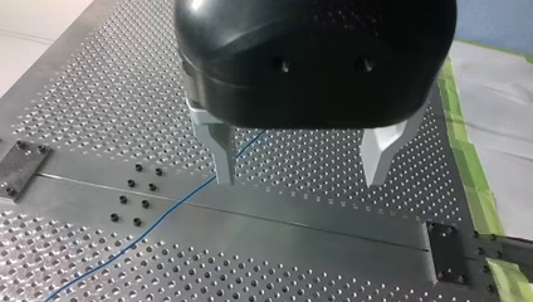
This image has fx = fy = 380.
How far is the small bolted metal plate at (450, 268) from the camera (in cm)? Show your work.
Real size ≈ 9.4 cm
Edge pixels: (442, 224), (452, 284)
Size in pixels = sqrt((452 - 442)^2 + (284 - 224)^2) = 61 px
Depth = focal length * real size / size in pixels = 380 * 9.4 / 61 = 58.6 cm
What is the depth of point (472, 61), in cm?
97.9
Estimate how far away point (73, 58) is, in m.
0.715
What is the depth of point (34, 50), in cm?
175.1
